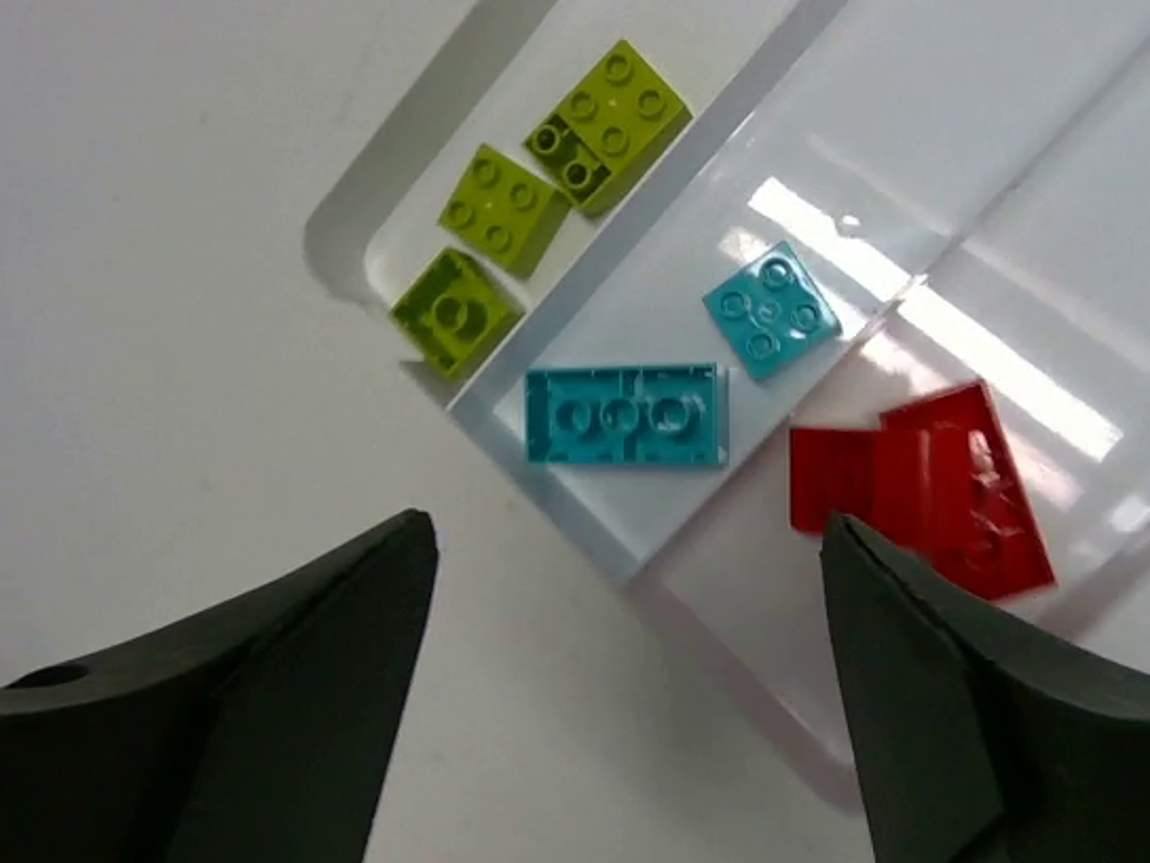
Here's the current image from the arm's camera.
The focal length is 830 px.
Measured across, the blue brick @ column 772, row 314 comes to 1.2 inches.
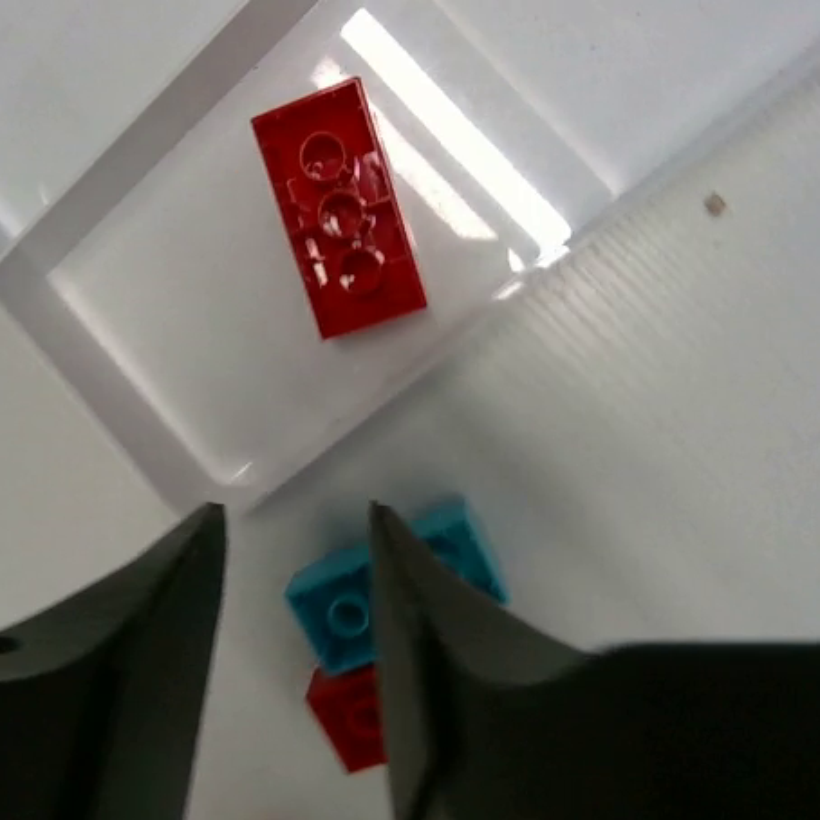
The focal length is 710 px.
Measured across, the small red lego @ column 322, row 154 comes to 1.2 inches.
